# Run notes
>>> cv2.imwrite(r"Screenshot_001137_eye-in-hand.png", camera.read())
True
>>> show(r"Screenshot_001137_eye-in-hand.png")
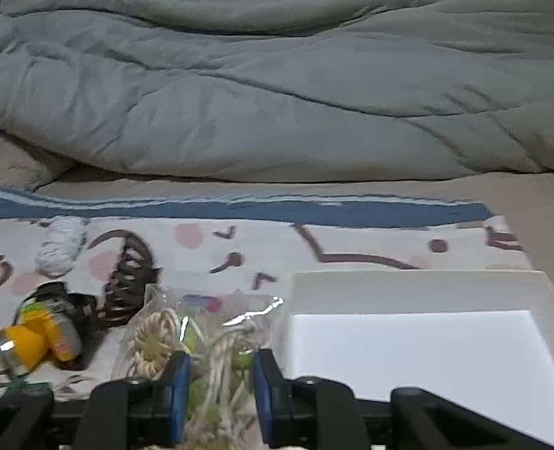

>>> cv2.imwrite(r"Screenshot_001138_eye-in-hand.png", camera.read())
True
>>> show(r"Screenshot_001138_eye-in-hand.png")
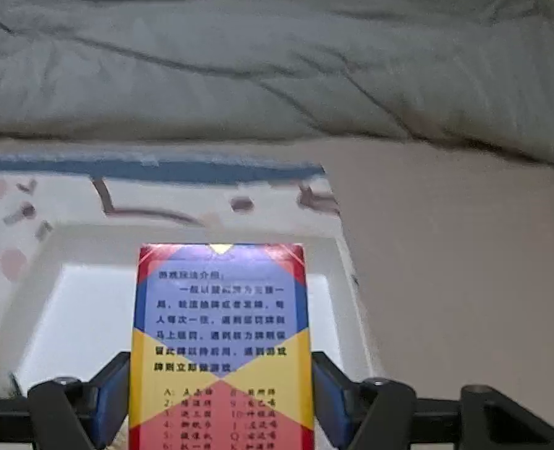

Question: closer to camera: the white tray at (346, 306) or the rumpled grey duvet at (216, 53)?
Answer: the white tray

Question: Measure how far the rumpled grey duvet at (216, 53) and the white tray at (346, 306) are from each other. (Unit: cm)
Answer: approximately 48.6 centimetres

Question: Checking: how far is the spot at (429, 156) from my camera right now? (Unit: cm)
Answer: approximately 74.1 centimetres

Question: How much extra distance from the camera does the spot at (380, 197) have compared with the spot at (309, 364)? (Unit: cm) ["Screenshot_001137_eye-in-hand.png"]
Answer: approximately 25.6 centimetres

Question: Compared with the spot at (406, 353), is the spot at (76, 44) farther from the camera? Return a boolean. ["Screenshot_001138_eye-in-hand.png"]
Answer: true

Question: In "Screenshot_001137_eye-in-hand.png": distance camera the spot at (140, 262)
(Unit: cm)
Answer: approximately 45.4 centimetres

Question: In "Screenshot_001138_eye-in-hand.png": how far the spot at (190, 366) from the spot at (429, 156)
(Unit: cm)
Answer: approximately 69.6 centimetres

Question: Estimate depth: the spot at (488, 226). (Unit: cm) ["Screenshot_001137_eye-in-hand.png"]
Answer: approximately 55.1 centimetres

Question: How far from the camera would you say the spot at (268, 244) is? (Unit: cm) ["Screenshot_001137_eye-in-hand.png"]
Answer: approximately 52.7 centimetres

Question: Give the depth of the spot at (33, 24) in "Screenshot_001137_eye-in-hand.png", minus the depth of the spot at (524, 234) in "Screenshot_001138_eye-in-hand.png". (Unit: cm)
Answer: 18.9 centimetres

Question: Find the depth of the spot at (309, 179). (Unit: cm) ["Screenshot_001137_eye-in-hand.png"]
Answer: approximately 71.8 centimetres

